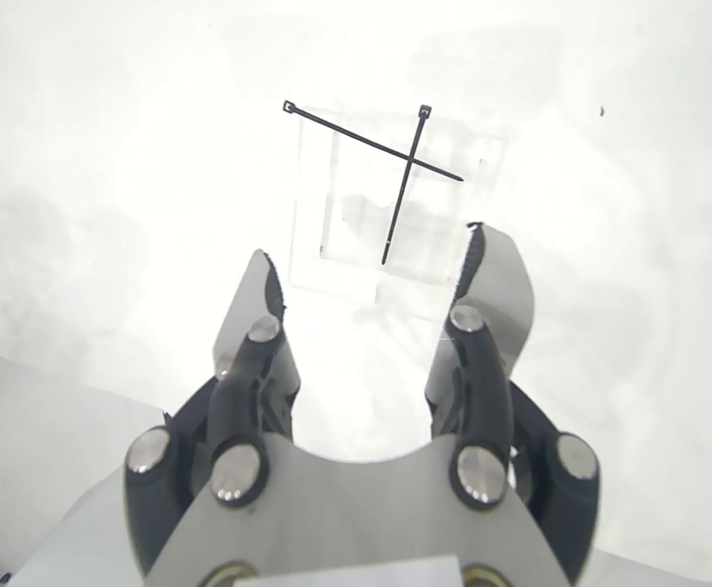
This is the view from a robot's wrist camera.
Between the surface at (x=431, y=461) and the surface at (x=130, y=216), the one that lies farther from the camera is the surface at (x=130, y=216).
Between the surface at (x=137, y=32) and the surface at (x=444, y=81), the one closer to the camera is the surface at (x=444, y=81).
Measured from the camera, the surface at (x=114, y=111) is 204 mm away.
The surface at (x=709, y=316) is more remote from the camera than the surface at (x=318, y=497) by 108 mm.
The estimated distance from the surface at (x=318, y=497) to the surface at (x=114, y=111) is 263 mm.
